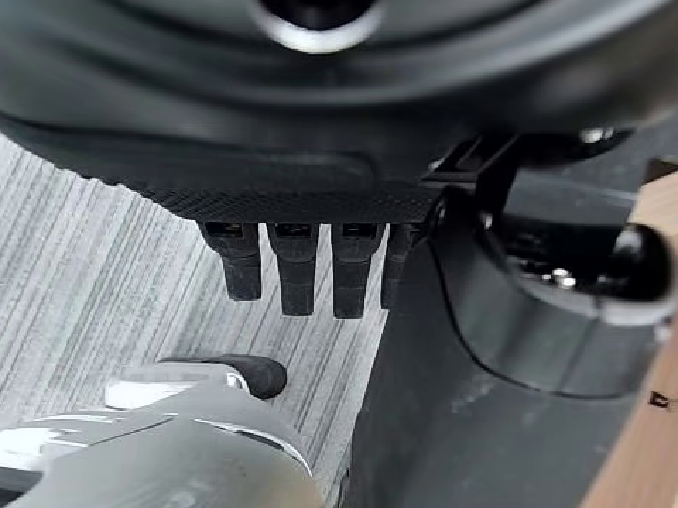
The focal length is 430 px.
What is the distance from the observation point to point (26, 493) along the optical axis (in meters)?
0.062

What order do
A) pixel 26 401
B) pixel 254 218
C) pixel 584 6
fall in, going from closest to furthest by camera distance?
1. pixel 584 6
2. pixel 254 218
3. pixel 26 401

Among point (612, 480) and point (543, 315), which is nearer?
point (543, 315)

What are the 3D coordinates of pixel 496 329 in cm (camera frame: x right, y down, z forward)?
(1.9, 0.9, 5.1)

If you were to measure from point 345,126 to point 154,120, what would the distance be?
23 mm

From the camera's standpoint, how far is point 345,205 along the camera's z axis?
0.088m

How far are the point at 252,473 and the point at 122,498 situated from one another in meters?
0.029

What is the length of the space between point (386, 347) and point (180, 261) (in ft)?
1.616

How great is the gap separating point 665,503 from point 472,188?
648mm

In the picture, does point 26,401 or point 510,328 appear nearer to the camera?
point 510,328

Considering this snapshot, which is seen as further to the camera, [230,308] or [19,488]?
[230,308]

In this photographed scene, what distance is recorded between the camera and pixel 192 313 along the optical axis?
51.5 centimetres

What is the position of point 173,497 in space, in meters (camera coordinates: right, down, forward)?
(-0.028, 0.041, 0.068)

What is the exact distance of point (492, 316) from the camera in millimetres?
51

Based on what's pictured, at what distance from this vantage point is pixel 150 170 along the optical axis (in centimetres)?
6.3

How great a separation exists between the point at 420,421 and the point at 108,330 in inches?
20.70

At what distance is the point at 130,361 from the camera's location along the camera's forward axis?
49.8 cm

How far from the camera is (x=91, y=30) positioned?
0.148ft

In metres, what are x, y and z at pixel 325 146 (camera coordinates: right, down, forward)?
(-0.002, -0.014, 0.058)

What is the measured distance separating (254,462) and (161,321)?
463mm

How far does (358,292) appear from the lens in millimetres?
188

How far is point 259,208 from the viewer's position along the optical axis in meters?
0.094

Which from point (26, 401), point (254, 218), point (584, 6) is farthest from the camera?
point (26, 401)
